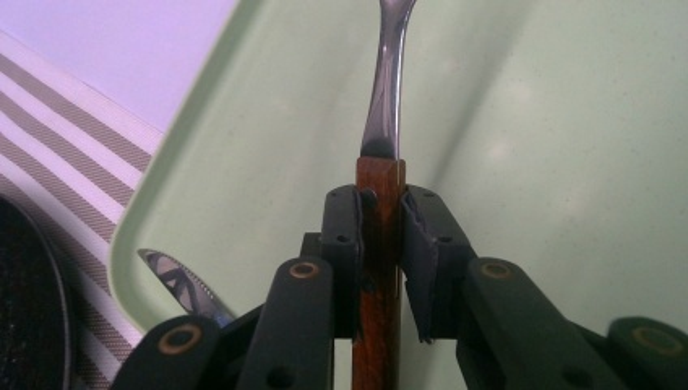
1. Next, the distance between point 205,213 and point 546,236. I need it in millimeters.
About 155 mm
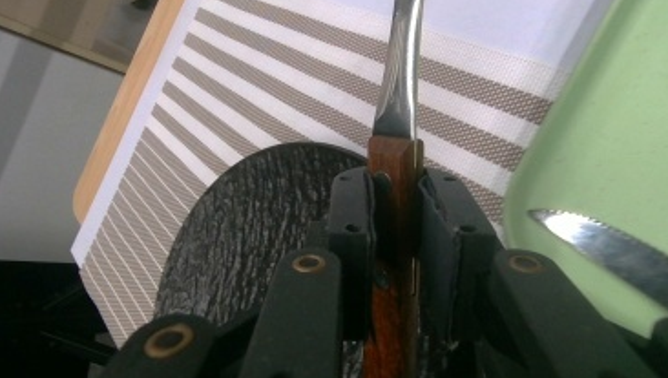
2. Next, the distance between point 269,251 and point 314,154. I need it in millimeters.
About 63 mm
